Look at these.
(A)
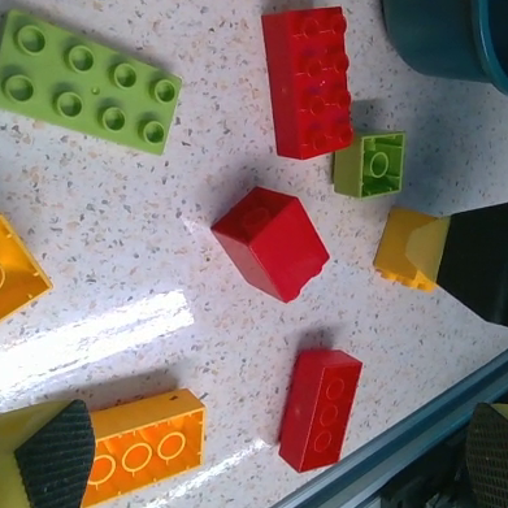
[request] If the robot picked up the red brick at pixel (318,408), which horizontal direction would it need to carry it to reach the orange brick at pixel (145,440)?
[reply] left
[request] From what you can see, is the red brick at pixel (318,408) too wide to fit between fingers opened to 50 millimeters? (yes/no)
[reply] no
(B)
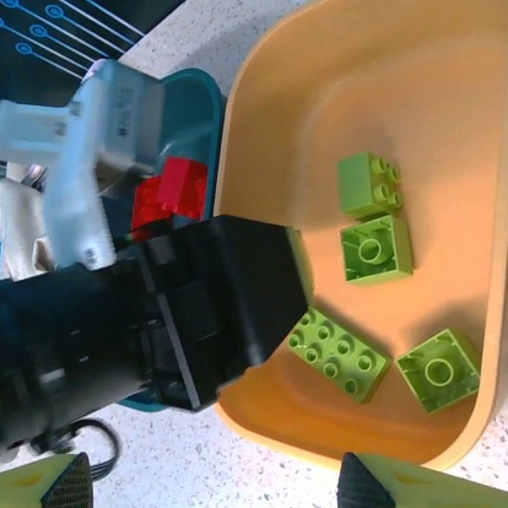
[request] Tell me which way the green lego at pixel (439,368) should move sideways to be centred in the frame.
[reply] left
